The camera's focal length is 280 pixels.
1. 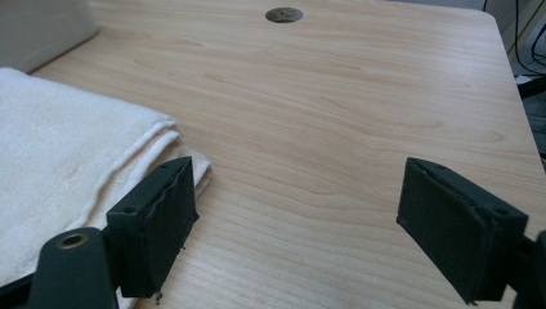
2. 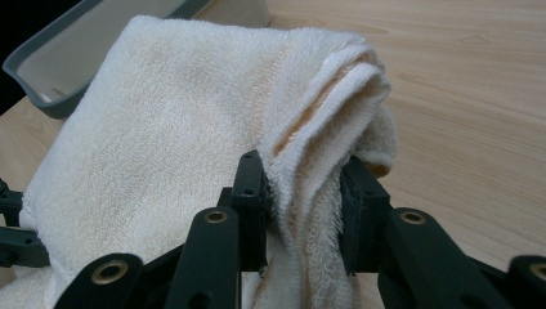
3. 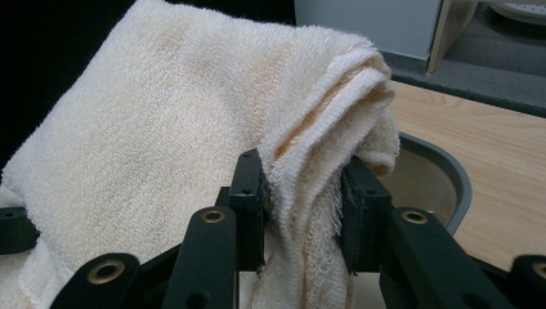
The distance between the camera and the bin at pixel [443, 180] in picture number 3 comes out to 182 mm.
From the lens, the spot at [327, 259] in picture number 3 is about 84 mm away.
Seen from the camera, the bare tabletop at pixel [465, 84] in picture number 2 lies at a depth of 213 mm.
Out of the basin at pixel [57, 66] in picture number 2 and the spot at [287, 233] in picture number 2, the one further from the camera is the basin at pixel [57, 66] in picture number 2.
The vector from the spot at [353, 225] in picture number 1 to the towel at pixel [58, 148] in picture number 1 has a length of 171 mm.
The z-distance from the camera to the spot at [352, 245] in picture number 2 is 77 mm.
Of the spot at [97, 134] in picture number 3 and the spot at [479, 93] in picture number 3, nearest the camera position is the spot at [97, 134] in picture number 3.
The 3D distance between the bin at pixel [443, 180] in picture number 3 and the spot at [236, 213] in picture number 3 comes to 163 mm.
